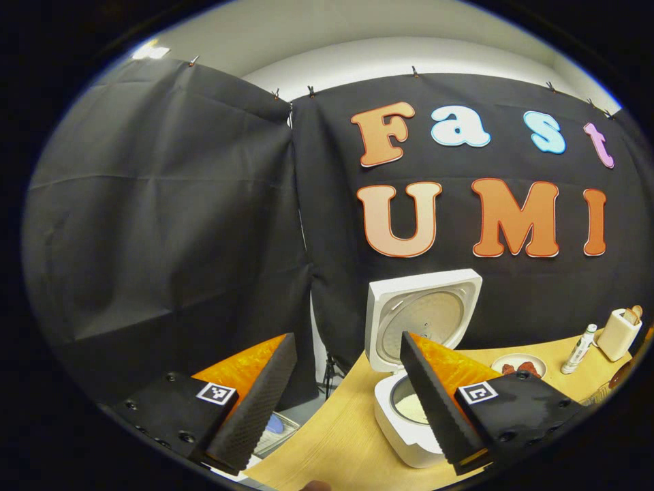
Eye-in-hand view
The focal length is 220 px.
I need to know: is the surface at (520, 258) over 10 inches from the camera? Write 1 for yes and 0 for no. 1
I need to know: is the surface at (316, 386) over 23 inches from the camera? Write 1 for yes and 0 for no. 1
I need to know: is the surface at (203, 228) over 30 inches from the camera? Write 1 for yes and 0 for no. 0
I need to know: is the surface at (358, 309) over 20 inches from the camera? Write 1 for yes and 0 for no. 1
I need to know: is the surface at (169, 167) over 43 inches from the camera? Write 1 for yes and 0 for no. 0
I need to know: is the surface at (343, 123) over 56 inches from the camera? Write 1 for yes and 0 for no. 0
